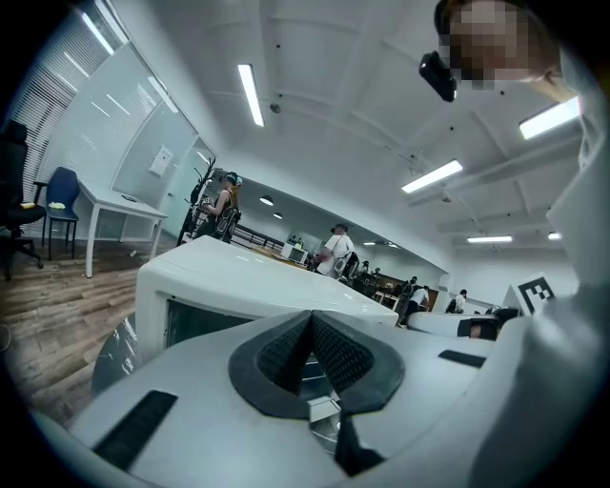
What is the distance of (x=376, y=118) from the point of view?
2.025m

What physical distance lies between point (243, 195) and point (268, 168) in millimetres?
1315

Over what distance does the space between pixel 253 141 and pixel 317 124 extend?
172.7cm

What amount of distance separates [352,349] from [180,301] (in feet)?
0.429

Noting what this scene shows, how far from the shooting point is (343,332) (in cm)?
7.4

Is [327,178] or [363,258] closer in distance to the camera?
[327,178]

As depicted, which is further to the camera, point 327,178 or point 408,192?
point 327,178

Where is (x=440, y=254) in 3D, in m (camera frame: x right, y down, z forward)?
(4.317, 0.448, 3.683)

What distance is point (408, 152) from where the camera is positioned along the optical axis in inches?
93.13

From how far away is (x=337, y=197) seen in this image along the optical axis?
11.052ft

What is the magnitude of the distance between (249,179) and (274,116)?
1.581 m

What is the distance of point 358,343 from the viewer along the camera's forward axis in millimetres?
62

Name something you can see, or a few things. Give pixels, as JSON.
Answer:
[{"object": "oven", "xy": [238, 277]}]

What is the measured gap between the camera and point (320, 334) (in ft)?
0.300

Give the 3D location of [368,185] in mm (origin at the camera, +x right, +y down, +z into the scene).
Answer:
(1550, -1439, 3403)

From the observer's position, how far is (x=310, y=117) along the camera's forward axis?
2.435 meters

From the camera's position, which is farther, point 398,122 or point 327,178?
point 327,178

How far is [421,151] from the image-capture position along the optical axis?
2.140 m
